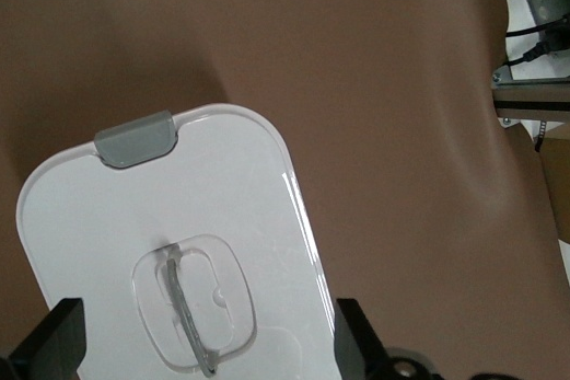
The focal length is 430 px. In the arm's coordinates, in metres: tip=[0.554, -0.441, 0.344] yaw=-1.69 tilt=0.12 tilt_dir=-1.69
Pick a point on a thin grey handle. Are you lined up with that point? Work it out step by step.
Thin grey handle: at (206, 357)
Going straight down, the gripper lands at: (197, 213)
Gap right in the image ≈ 0.006 m
Gap up in the image ≈ -0.147 m
Image right, in the arm's axes = (cos(yaw), sin(yaw)) = (cos(-1.69), sin(-1.69)) = (-0.119, -0.993)
Image up, in the arm's axes = (-sin(yaw), cos(yaw)) = (0.993, -0.119)
Move = gap right · image right + gap up · image up = 0.006 · (-0.119, -0.993) + (-0.147) · (0.993, -0.119) = (-0.147, 0.012) m
New position = tip + move = (0.554, -0.441) + (-0.147, 0.012) = (0.407, -0.429) m
Length of the move = √((-0.147)² + 0.012²) = 0.147 m
Lined up (within 0.02 m)? 0.147 ≥ 0.02, so no
